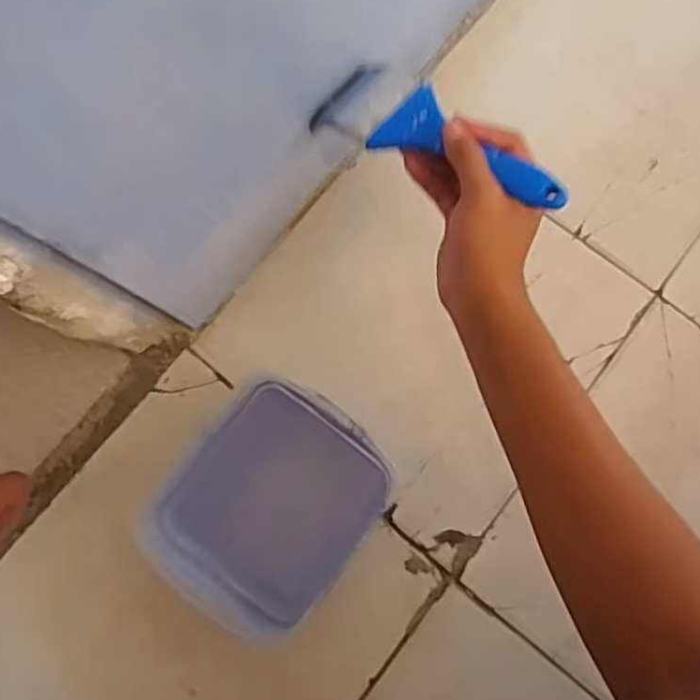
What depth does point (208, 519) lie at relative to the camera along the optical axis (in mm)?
586

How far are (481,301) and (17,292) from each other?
28.5 centimetres

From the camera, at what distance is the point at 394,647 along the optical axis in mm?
586

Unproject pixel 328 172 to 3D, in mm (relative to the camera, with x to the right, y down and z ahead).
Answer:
(-20, -170, 639)

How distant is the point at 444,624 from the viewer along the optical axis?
58.4 cm

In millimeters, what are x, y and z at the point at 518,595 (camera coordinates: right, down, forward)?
(139, 194, 580)

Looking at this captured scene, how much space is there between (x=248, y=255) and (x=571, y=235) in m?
0.30

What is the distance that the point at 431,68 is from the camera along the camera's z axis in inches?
25.85

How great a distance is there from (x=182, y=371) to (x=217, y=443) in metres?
0.08

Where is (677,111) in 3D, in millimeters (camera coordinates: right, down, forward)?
(321, -234, 629)

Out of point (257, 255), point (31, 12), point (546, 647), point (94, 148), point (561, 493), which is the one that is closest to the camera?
point (31, 12)

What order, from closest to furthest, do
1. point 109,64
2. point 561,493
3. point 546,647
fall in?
point 109,64
point 561,493
point 546,647

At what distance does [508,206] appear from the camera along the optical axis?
0.45m

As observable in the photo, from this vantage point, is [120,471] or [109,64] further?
[120,471]

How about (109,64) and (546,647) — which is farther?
(546,647)

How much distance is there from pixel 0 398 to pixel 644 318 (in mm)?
567

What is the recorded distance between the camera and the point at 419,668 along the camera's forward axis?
1.905 ft

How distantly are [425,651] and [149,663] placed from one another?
0.727 feet

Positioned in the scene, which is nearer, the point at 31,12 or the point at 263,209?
the point at 31,12

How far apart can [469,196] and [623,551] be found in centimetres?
23.9

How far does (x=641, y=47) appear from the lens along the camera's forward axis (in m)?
0.64

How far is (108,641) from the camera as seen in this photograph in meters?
0.61

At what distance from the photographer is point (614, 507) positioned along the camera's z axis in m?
0.42
